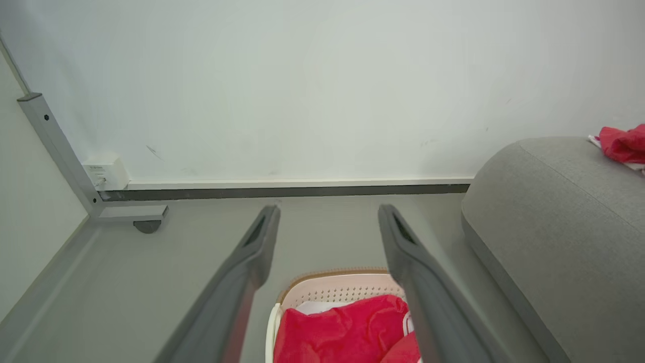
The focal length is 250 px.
**Tell me how far it is between the basket seen at column 332, row 287 and the surface at column 50, row 205. Give it in meters.**
0.631 metres

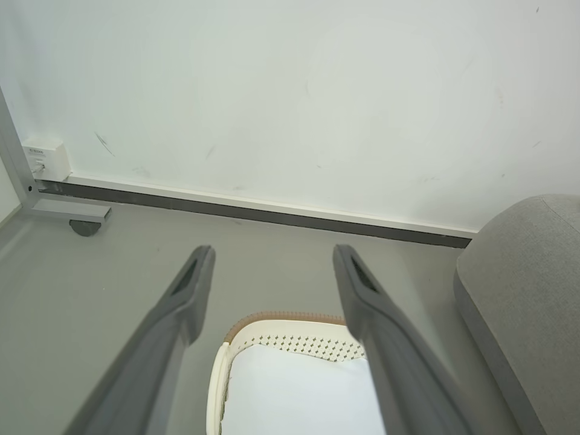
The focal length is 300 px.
**Tell me how far it is between the basket seen at column 296, row 344 and the surface at column 25, row 354. Give it in meters.**
0.468 metres

